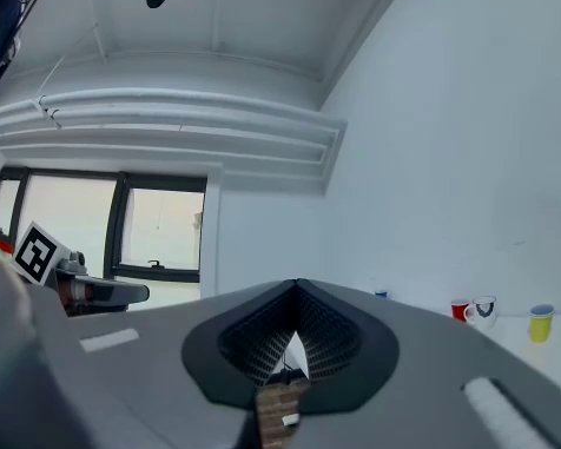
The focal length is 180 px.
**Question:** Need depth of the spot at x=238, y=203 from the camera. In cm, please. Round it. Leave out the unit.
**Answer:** 147

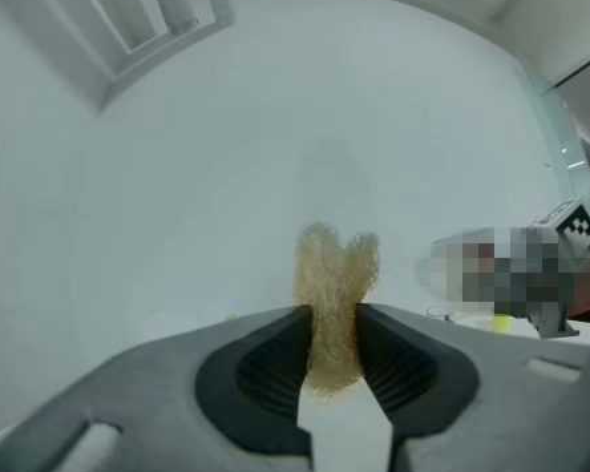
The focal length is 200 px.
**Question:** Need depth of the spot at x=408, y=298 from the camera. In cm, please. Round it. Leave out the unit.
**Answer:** 55

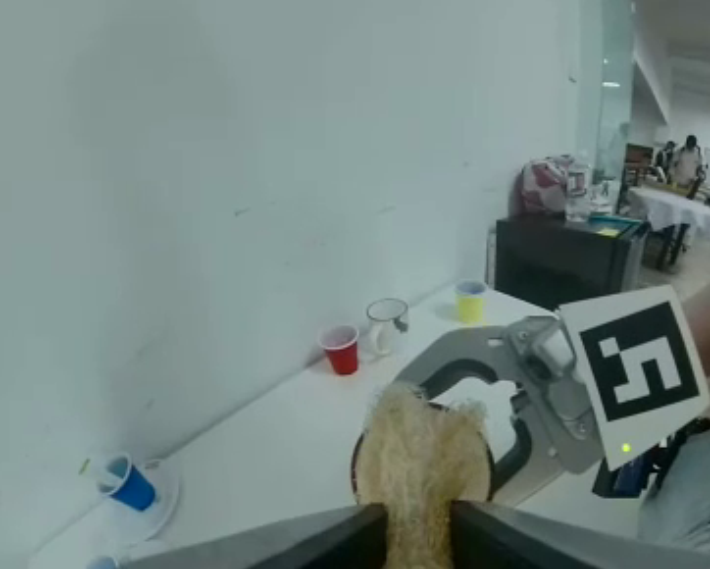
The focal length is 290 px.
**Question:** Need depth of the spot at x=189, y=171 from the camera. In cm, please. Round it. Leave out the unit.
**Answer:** 42

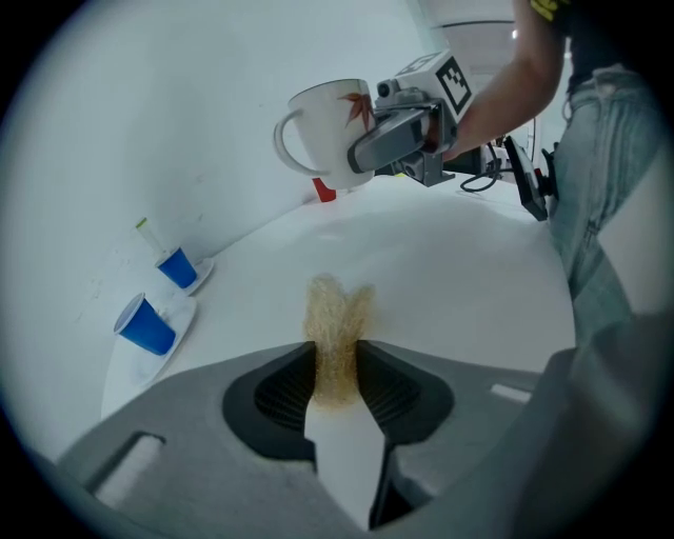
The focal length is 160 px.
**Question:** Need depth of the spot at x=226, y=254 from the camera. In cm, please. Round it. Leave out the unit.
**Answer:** 34

